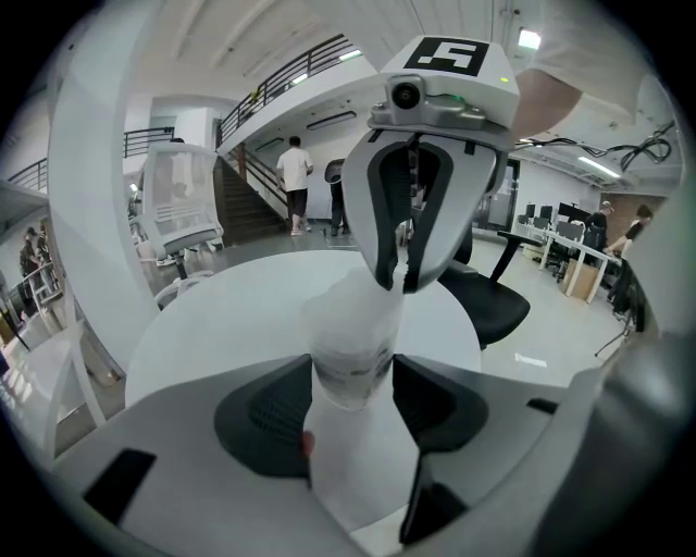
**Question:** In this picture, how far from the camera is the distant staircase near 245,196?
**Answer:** around 3.036 meters

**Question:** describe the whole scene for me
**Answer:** A fisheye view looks past a grey gripper with dark pads, towards a second similar gripper with a camera and a black-and-white marker on top, and a translucent container sits between them. Behind is a round white table with office chairs around it. Further back are a staircase with railings, several people, and desks with monitors on the right.

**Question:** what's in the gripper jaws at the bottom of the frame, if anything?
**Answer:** A translucent, whitish cup- or bottle-like object is between the jaws.

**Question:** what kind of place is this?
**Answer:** It looks like an open, white-walled office or workshop space with an upper level.

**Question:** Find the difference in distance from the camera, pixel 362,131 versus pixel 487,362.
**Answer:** around 1.946 meters

